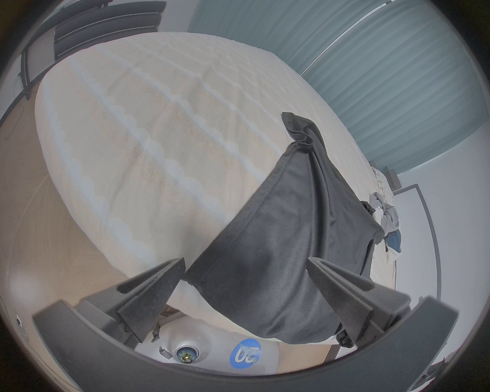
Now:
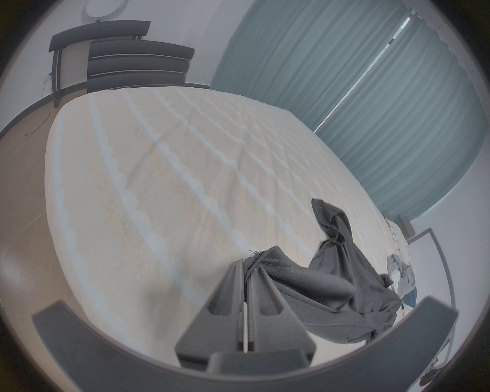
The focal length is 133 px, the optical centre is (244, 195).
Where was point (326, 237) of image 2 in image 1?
[294, 140]
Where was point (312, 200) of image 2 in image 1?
[282, 114]
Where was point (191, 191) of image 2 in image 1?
[159, 91]
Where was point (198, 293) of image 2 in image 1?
[157, 153]
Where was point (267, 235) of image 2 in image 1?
[228, 123]
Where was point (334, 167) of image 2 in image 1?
[316, 104]
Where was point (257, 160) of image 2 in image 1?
[224, 77]
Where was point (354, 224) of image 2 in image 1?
[331, 148]
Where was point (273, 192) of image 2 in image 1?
[238, 98]
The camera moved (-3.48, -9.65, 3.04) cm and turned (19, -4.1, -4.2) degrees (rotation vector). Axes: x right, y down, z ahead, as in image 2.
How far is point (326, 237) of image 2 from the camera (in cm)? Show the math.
Match in image 1: (294, 140)
Lens distortion: too large to triangulate
Depth by eye ≈ 23.3 cm
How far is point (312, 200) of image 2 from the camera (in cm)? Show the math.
Match in image 1: (282, 114)
Lens distortion: too large to triangulate
Depth by eye ≈ 27.9 cm
